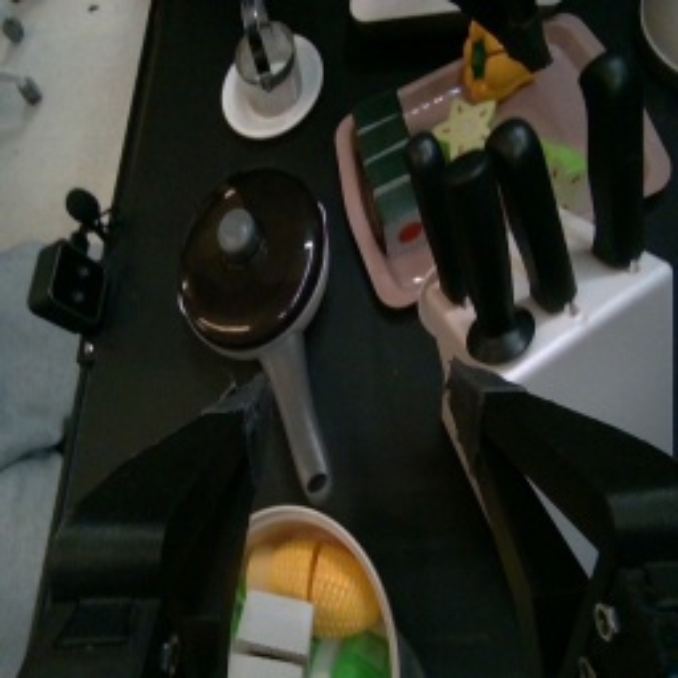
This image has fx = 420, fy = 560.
[INFO] the white sushi roll at (268, 626) range from camera: 20.3 cm
[INFO] estimated depth of the black lidded pan at (260, 266): 29.3 cm
[INFO] viewer distance to the bowl at (369, 615): 22.4 cm
[INFO] the point at (297, 199) depth (from camera): 30.6 cm
[INFO] depth at the point at (335, 411): 29.3 cm
